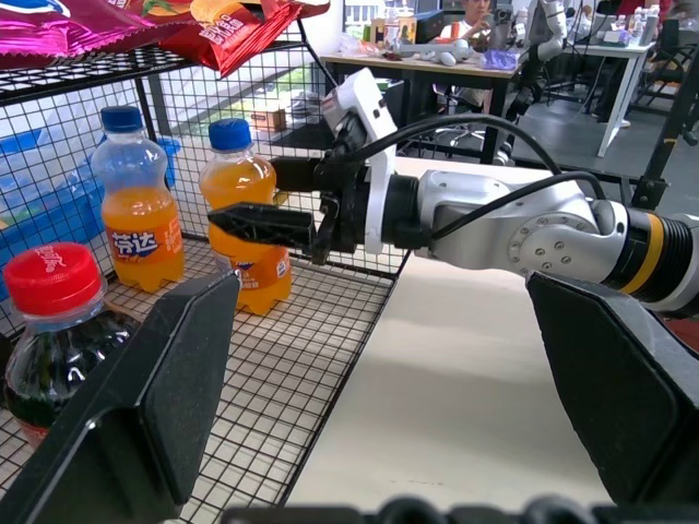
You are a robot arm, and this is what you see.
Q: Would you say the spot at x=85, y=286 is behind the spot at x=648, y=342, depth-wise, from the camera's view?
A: Yes
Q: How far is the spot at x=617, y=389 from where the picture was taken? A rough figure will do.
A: Looks like 7 centimetres.
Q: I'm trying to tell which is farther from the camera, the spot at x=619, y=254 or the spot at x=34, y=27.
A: The spot at x=619, y=254 is further away.
